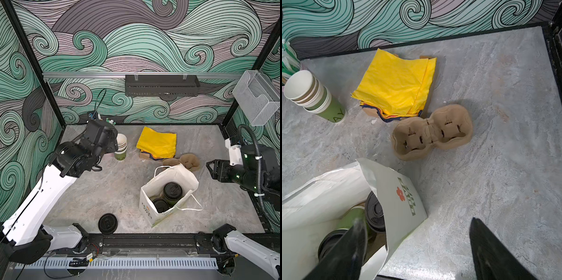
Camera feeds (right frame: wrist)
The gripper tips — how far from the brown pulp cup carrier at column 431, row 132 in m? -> The brown pulp cup carrier at column 431, row 132 is 0.336 m away.
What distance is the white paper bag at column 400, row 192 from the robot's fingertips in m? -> 0.203 m from the fingertips.
